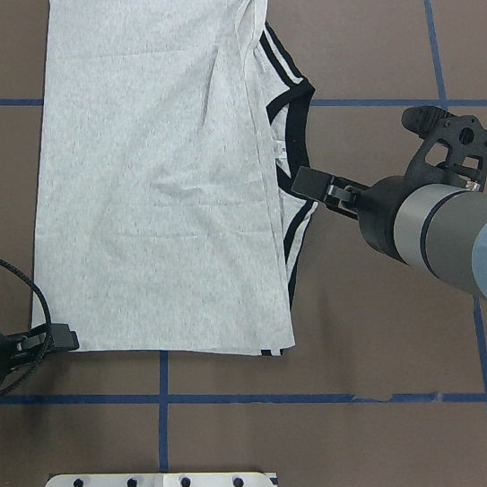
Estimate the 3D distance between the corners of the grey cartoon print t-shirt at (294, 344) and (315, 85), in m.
0.365
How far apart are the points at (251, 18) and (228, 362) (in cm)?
48.3
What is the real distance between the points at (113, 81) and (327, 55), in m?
0.319
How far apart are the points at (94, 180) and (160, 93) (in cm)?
15.9
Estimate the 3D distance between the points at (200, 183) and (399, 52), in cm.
36.7
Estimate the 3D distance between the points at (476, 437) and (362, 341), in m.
0.165
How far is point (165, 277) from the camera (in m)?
0.797
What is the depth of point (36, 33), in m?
0.937
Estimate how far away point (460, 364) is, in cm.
77.7
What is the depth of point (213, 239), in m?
0.822
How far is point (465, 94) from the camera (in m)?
0.904
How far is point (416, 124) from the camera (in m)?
0.538
